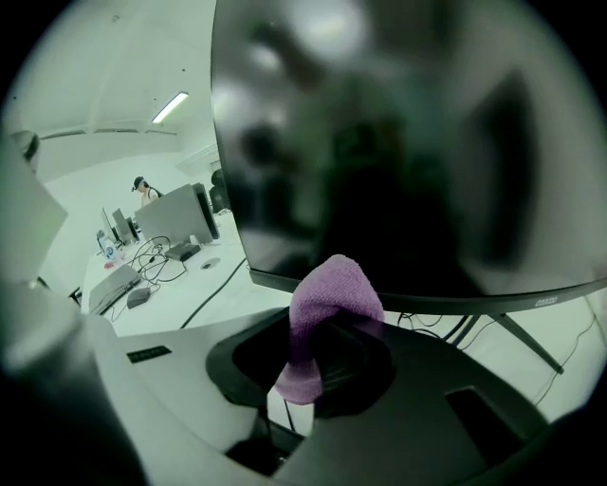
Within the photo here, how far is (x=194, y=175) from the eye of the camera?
3.84 m

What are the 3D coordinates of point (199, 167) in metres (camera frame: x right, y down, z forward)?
(-3.336, -2.304, 3.718)

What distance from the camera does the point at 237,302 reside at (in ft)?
0.93

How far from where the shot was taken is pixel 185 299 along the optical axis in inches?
11.85

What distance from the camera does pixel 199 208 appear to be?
45.7cm

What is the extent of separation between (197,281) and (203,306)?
0.395 ft

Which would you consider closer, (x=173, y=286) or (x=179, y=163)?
(x=173, y=286)

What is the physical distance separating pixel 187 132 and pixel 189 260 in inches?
204.93

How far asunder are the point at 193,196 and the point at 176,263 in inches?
11.25

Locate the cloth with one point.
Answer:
(326, 308)

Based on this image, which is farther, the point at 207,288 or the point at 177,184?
the point at 177,184

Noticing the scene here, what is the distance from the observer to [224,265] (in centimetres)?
41.9

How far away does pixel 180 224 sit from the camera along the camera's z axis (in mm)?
536

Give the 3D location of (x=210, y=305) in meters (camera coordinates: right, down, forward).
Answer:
(-0.218, 0.153, 0.282)

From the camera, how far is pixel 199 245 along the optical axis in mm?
565

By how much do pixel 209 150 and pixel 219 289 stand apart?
14.014ft

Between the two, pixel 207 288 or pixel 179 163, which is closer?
pixel 207 288

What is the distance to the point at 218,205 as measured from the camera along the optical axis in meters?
1.23
